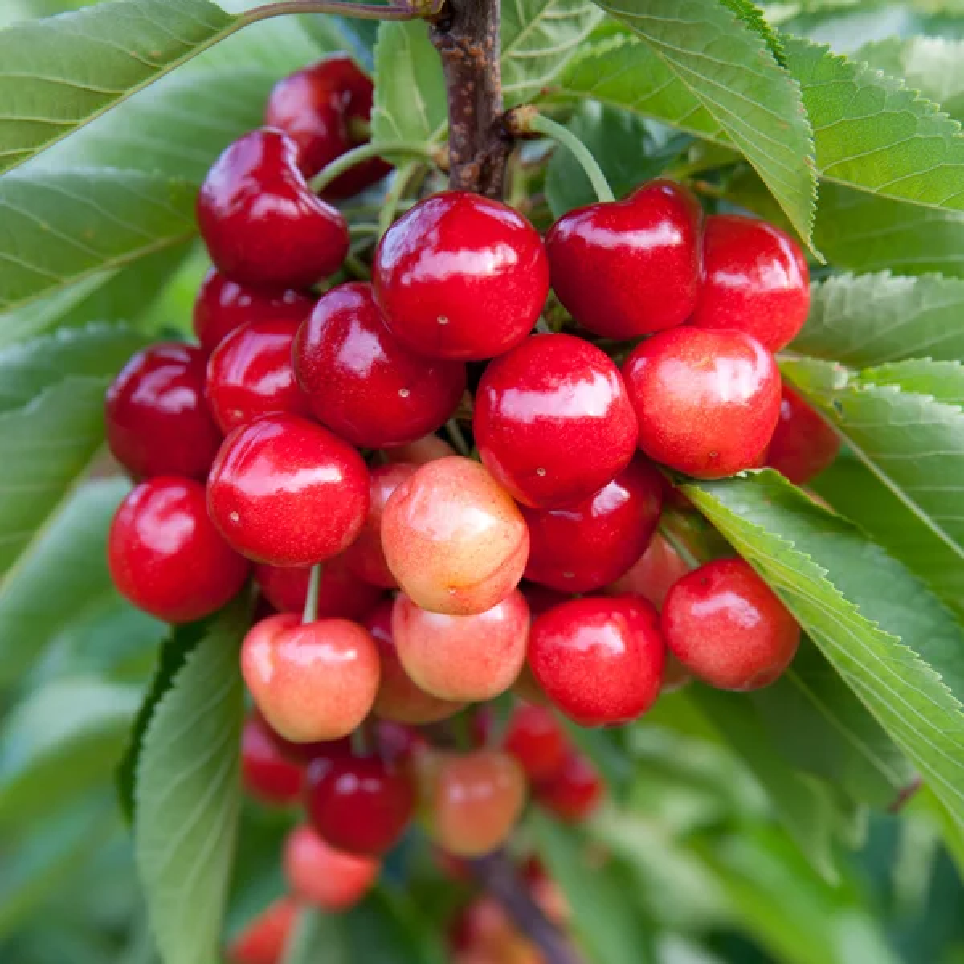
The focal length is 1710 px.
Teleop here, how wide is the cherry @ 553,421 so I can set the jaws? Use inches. 0.9 inches
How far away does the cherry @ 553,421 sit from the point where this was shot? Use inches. 9.0 inches
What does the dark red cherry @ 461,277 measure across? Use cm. 2.3 centimetres
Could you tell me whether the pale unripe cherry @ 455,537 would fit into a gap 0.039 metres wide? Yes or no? Yes
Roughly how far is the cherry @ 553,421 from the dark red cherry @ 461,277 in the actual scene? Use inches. 0.9 inches
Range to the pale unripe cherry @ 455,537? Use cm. 23.0 centimetres
